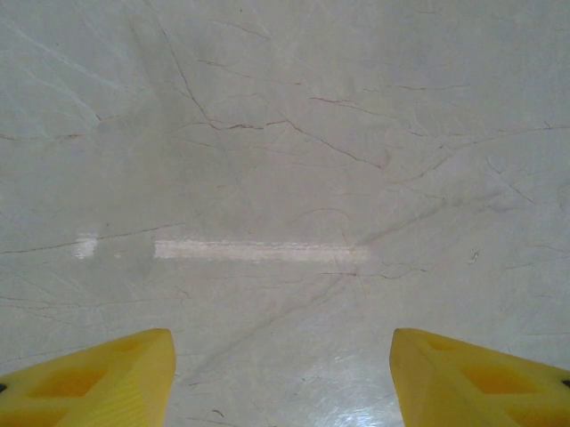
In camera coordinates, the spot at pixel (280,270) has a depth of 199 mm.
The segment joining the spot at pixel (491,65) and the spot at pixel (523,315) has a length of 200 mm.
The camera sees the spot at pixel (523,315) at a depth of 275 mm.
Comparing how far the spot at pixel (109,169) and the spot at pixel (438,401) are from the camera, the nearer is the spot at pixel (438,401).
From the spot at pixel (438,401) to the spot at pixel (472,38) it is 179 mm.
Going straight from the spot at pixel (280,270) to the spot at pixel (313,194) covers 48 mm.
